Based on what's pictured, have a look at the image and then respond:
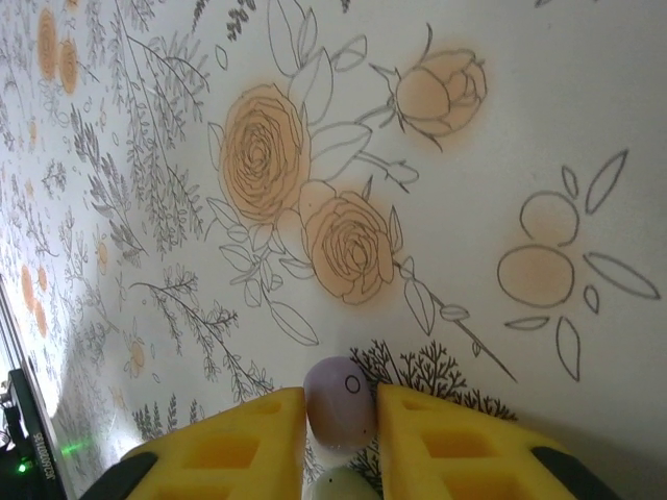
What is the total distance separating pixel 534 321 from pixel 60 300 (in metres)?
0.303

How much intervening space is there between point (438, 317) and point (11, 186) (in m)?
0.400

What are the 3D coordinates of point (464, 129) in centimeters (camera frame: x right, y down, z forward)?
(2.4, -2.3, 7.7)

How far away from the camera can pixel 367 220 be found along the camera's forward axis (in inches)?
3.71

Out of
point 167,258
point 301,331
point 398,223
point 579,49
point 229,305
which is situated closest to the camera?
point 579,49

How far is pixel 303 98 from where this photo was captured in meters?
0.104

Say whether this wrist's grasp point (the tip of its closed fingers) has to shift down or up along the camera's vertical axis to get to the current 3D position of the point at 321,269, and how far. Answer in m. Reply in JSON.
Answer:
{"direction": "up", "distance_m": 0.031}

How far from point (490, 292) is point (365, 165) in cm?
3.9

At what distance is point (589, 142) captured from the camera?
0.064 metres

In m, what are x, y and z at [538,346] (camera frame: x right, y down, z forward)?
(0.036, 0.017, 0.072)

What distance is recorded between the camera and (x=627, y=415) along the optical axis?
0.209 ft

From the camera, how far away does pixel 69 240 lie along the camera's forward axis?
0.250m

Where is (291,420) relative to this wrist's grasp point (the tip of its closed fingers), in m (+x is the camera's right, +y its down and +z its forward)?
(-0.009, -0.005, -0.020)

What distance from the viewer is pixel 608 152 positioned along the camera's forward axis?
62 mm

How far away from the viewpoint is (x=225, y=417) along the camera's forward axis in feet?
0.247

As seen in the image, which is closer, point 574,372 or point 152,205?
point 574,372

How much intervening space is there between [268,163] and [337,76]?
0.106ft

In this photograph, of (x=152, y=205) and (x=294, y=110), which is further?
(x=152, y=205)

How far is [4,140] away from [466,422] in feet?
1.404

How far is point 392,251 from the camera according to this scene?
0.297 ft

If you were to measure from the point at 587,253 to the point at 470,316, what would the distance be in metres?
0.024

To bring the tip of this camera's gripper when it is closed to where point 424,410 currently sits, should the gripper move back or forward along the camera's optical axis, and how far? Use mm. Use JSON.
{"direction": "back", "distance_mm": 18}

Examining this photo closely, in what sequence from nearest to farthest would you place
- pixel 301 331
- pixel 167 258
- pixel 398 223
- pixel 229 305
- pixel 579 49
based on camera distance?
pixel 579 49
pixel 398 223
pixel 301 331
pixel 229 305
pixel 167 258

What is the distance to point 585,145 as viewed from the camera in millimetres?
64

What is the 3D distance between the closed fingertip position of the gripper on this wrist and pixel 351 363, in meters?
0.010

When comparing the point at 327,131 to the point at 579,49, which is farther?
the point at 327,131

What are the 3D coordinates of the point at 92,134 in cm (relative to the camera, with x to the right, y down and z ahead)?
(-12.5, -5.9, 20.6)
